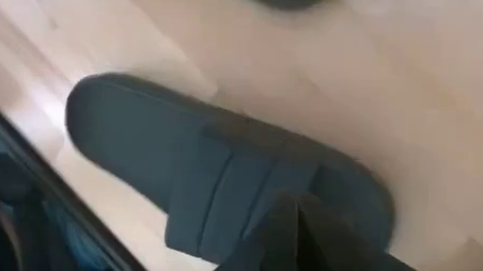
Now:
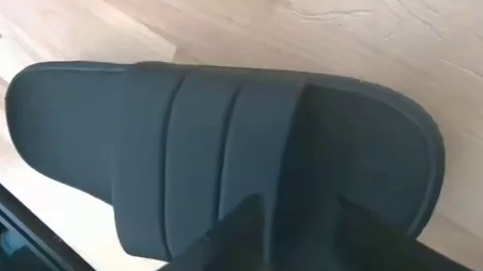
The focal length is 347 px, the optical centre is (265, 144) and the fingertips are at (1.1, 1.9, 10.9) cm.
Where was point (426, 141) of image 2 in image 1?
[383, 207]
